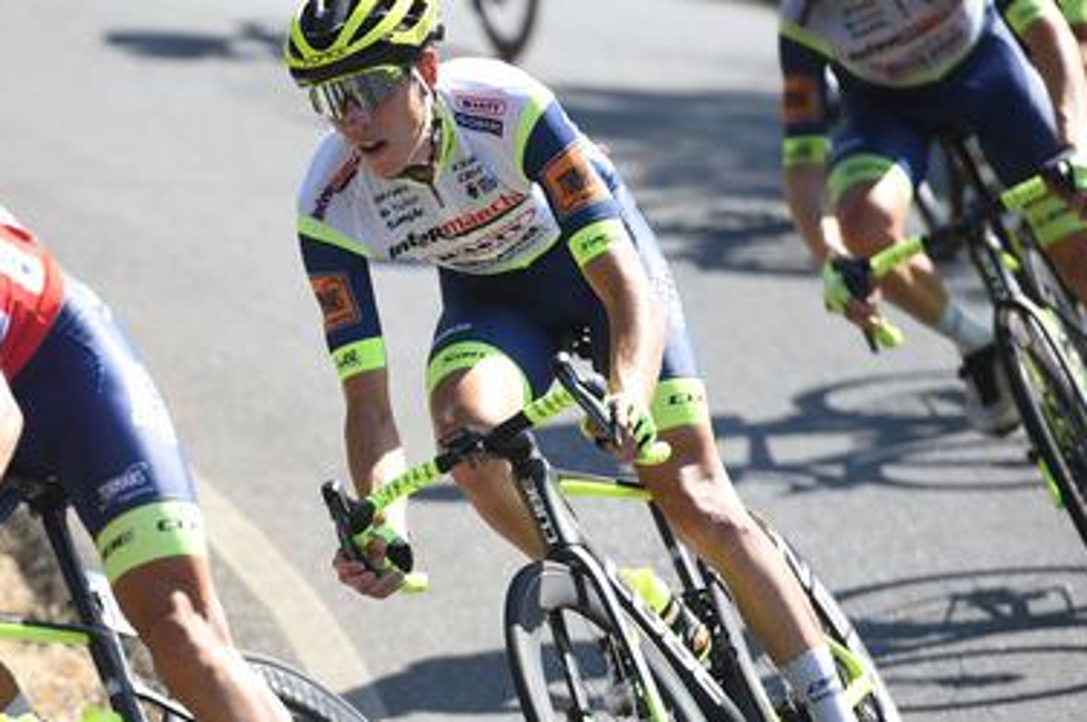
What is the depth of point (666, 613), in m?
14.08
